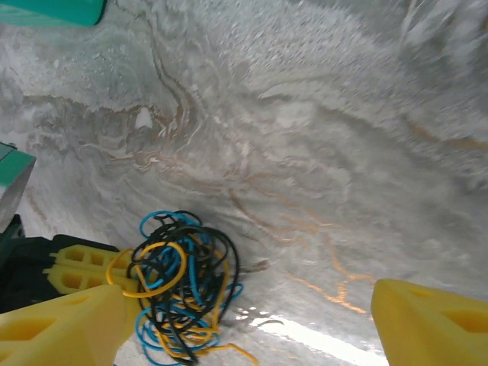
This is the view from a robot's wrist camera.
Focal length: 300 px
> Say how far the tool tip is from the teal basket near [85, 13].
296 millimetres
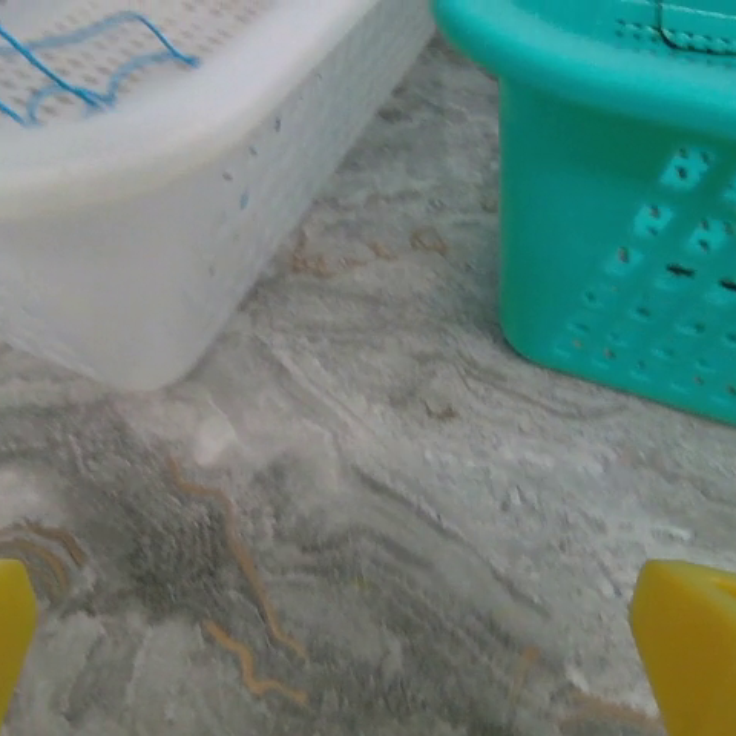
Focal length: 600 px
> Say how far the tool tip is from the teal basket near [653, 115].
85 millimetres
